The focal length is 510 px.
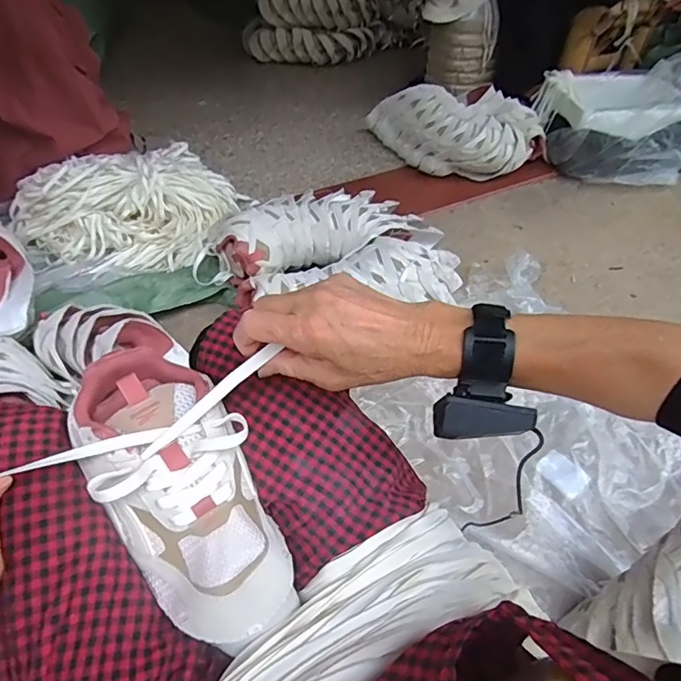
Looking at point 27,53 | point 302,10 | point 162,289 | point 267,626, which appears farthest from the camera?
point 302,10

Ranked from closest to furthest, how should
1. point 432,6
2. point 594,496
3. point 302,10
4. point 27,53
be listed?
1. point 594,496
2. point 27,53
3. point 432,6
4. point 302,10

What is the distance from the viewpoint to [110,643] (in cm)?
32.6

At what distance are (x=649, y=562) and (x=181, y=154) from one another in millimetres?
1215

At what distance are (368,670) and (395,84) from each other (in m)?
1.964

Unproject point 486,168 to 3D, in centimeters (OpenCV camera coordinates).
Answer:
(36.5, -42.7, 129.8)

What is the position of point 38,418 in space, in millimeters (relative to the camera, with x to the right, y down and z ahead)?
(-230, 60, 391)

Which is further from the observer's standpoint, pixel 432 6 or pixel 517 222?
pixel 432 6

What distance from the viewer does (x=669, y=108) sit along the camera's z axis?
1.273m

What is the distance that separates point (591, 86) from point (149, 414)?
1.464 m

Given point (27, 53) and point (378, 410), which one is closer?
point (378, 410)

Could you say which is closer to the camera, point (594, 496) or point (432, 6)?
point (594, 496)

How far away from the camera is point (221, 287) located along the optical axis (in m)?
0.989

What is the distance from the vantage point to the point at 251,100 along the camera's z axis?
5.500 ft

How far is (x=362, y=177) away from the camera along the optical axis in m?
1.369

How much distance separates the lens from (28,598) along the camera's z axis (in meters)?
0.323

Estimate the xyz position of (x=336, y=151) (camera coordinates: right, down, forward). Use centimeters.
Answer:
(-1.0, -51.1, 142.2)

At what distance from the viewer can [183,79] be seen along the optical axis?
5.826 ft

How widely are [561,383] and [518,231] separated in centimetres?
97.7

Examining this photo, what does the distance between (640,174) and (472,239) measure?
1.751 feet

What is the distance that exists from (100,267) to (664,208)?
1354mm

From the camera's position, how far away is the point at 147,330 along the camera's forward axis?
87.7 cm

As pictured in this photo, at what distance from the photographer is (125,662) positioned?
0.325 metres
